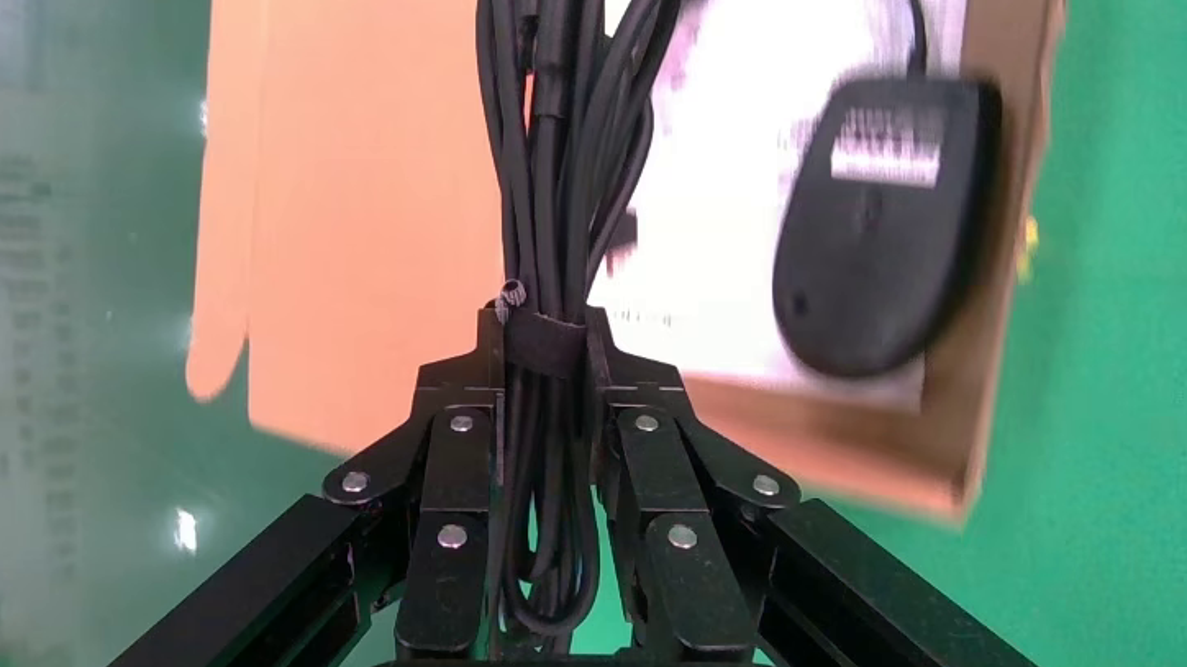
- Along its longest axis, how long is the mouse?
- It's 0.103 m long.
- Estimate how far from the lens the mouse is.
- Depth: 0.237 m.
